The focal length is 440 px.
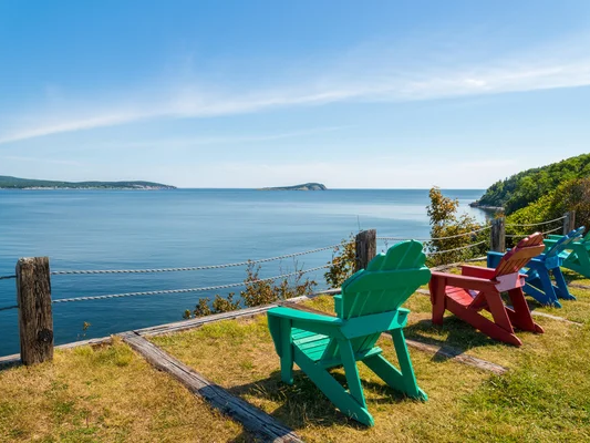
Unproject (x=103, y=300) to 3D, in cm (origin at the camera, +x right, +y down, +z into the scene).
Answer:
(-675, 279, 1564)

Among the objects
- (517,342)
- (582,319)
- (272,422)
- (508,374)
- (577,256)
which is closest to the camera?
(272,422)

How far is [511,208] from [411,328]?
45.0 metres

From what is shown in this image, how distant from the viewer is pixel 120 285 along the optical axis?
17379mm

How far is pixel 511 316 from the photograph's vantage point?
17.6 feet

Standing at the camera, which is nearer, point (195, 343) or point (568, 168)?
point (195, 343)

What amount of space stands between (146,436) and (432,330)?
357 centimetres

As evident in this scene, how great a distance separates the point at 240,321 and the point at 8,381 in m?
2.56

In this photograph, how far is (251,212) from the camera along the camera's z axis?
227 feet

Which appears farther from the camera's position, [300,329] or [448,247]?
[448,247]

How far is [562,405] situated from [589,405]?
0.21 metres

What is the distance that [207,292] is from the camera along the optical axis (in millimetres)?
16308

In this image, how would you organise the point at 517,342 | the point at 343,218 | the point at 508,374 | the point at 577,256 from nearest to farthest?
1. the point at 508,374
2. the point at 517,342
3. the point at 577,256
4. the point at 343,218

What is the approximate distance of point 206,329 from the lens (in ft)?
17.2

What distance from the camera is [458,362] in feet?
14.3

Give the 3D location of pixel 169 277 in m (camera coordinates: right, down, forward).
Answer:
(-5.46, 2.45, 19.39)

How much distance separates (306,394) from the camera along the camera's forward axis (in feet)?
12.0

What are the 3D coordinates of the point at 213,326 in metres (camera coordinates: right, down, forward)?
(-0.98, 1.25, 5.32)

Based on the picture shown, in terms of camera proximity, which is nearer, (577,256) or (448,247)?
(577,256)

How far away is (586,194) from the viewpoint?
13.7 meters

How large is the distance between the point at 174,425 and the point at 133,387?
0.80 meters

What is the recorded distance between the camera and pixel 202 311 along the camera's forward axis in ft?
31.8

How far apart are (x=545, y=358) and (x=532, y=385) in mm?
811
